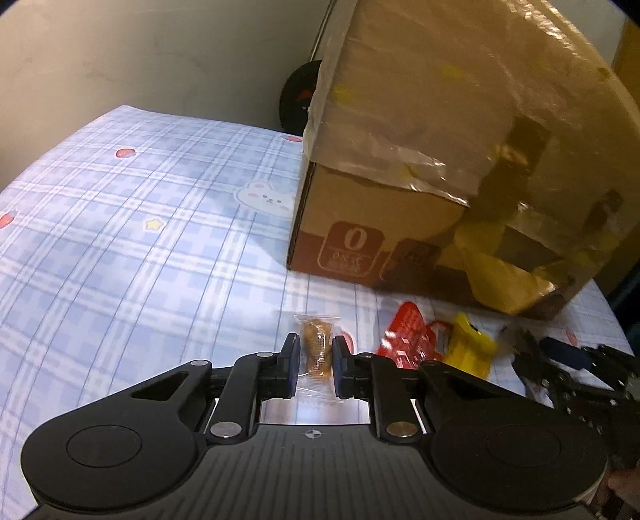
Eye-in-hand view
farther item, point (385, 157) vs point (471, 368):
point (471, 368)
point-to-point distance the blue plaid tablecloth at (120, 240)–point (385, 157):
201mm
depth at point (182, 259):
202mm
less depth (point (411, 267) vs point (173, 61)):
point (411, 267)
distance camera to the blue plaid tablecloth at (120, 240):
197mm
